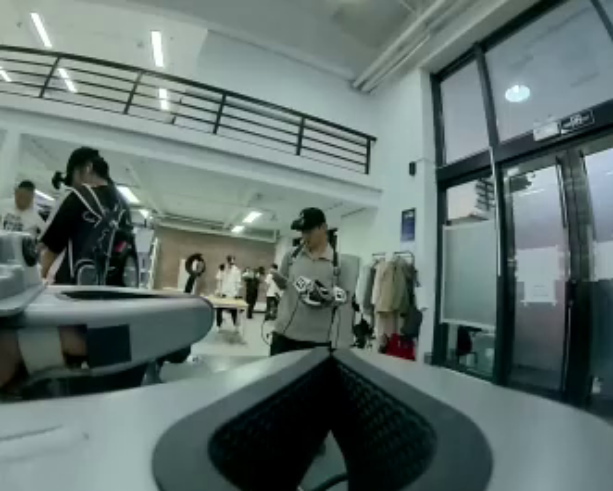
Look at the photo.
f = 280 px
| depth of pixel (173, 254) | 6.22 meters. |
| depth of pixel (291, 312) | 1.63 meters. |
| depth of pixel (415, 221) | 3.37 meters. |
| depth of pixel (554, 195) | 1.97 meters. |
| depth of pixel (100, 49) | 4.30 meters. |
